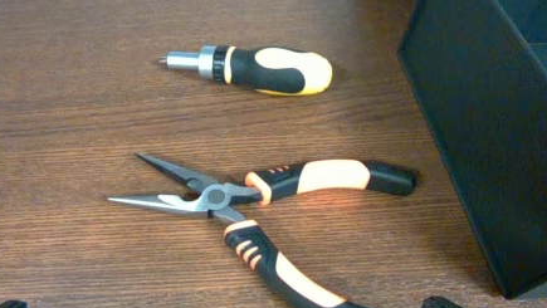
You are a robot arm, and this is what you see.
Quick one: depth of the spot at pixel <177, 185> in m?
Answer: 0.233m
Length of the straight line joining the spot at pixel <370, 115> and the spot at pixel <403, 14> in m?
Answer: 0.114m
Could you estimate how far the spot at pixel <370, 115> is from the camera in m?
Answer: 0.274m
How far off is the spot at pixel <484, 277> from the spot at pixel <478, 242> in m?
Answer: 0.019m
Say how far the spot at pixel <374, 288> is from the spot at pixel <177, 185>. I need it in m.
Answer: 0.119m
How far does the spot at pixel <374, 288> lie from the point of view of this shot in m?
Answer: 0.205m
